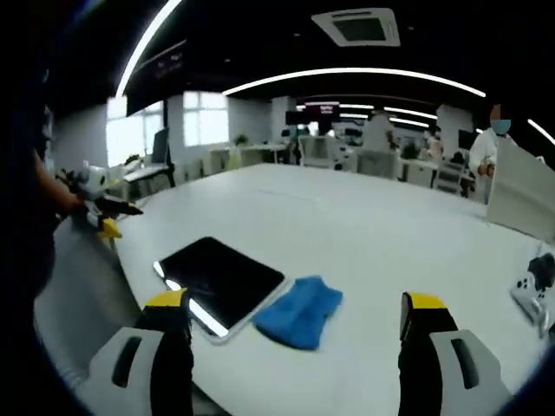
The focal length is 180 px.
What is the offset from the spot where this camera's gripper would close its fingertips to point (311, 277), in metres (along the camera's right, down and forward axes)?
(0.024, 0.040, 0.124)

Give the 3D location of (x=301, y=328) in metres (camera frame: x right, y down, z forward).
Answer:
(0.016, 0.137, 0.185)

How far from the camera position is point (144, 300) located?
21.1 cm

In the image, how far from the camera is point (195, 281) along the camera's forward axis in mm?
267

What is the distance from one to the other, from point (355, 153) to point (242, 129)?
4.752m

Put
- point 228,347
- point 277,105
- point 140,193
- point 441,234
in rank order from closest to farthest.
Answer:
point 228,347 → point 441,234 → point 140,193 → point 277,105

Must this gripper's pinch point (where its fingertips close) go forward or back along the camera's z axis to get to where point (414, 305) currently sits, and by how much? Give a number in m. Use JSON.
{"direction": "back", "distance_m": 0.056}

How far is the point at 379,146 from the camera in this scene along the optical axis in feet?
6.873

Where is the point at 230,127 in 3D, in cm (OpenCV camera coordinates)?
(-180.5, -265.5, 514.5)

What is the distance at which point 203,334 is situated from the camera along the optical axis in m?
0.182

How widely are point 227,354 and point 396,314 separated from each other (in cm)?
23.7

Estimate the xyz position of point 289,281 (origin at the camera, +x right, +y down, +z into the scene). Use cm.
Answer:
(0.3, 11.4, 28.6)

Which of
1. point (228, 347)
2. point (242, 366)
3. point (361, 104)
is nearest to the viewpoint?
point (242, 366)

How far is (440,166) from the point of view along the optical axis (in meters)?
2.142

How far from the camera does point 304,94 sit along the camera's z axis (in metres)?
5.137

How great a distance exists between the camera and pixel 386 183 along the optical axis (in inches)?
36.37

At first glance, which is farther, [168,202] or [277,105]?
[277,105]

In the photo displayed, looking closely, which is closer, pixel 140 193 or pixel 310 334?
pixel 310 334

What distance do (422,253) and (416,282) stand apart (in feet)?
0.368

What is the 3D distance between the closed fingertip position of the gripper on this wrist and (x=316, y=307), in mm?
113

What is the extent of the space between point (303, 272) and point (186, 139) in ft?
17.067

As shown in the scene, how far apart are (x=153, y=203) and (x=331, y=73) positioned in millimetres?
5187

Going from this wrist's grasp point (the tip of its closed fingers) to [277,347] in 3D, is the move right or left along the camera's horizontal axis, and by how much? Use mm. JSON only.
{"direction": "left", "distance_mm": 24}

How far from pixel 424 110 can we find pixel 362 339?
6.273 metres

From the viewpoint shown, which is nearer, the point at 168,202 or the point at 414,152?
the point at 168,202

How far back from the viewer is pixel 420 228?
441mm

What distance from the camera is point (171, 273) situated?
0.277 meters
